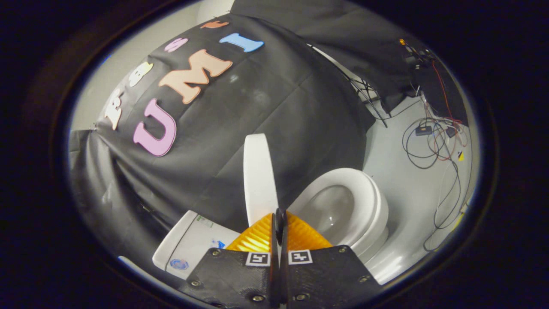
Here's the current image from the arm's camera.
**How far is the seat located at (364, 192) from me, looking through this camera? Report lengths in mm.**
277 mm

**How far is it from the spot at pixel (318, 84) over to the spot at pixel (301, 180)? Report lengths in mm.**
675 mm

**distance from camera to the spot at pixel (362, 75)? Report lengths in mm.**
695 mm

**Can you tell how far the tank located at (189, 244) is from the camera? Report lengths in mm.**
277 mm

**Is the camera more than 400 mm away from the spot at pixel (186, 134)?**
yes

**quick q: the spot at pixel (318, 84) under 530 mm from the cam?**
no

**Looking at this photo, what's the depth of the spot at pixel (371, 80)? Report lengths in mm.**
691 mm

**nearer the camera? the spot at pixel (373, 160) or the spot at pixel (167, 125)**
the spot at pixel (167, 125)

